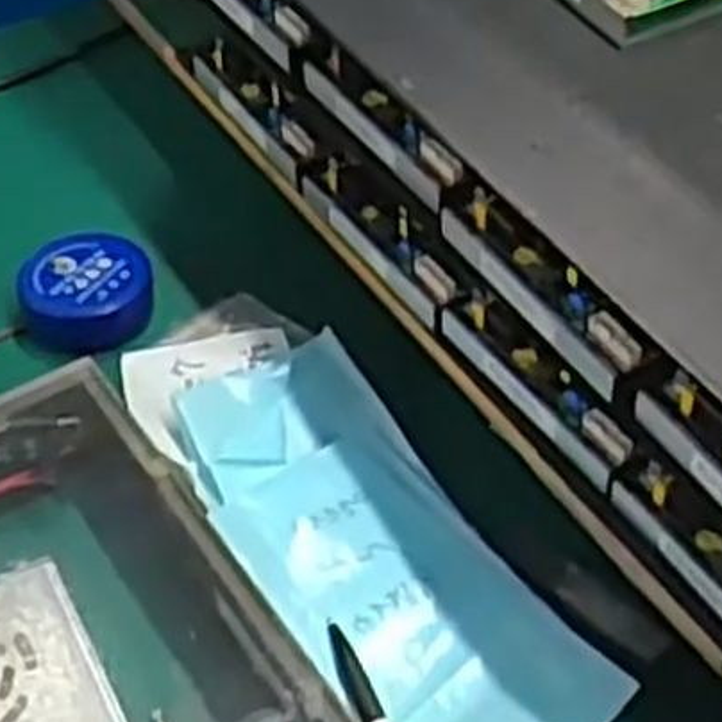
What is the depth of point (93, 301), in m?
0.672
